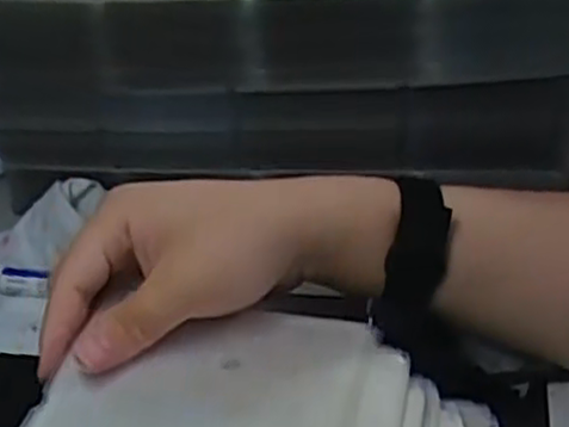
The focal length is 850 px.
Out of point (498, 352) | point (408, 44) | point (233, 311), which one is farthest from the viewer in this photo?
point (408, 44)

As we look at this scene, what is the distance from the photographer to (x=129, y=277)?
40.2 centimetres

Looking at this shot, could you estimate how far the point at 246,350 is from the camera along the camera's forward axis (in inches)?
14.97

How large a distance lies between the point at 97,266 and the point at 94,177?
0.653 ft

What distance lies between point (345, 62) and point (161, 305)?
193 mm

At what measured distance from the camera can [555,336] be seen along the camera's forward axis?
0.410 metres

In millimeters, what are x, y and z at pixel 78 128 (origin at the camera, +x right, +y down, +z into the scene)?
(-129, -54, 541)

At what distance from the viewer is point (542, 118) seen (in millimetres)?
480

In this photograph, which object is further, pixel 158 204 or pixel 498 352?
pixel 498 352

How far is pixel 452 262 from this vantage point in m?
0.401

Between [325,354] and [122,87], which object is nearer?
[325,354]

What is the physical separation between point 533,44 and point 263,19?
0.154 metres

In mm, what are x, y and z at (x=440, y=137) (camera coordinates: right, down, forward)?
(93, -45, 500)

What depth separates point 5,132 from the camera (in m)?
0.547

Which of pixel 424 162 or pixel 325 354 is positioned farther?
pixel 424 162

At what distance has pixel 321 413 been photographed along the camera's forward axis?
347mm

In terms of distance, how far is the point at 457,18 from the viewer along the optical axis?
0.460 meters

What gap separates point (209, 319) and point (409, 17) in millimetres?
206

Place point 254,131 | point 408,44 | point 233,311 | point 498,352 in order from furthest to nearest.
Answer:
point 254,131 → point 408,44 → point 498,352 → point 233,311

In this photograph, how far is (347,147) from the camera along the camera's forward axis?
20.23 inches

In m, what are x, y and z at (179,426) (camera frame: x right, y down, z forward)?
(-0.042, 0.085, 0.346)

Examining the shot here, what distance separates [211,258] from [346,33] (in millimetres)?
172

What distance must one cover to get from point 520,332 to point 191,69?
0.241 m
